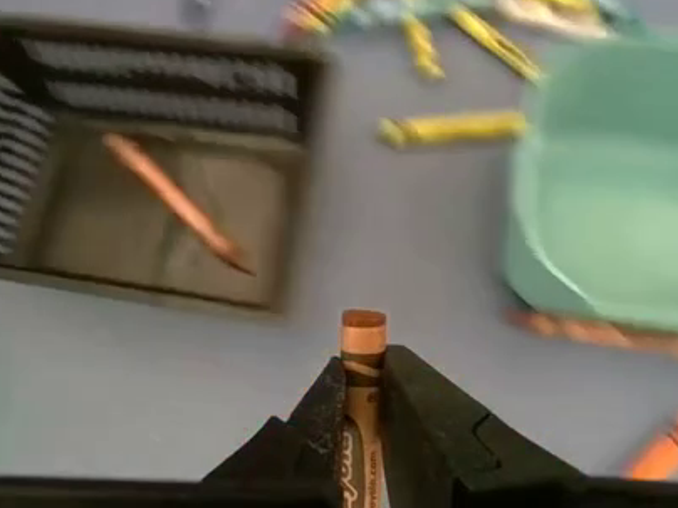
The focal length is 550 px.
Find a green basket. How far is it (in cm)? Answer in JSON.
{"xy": [665, 223], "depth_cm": 24.0}
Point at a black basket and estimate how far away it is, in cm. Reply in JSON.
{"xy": [36, 213], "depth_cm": 26.0}
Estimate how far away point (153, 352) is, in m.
0.24
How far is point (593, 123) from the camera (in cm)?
24.1
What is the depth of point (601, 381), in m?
0.23
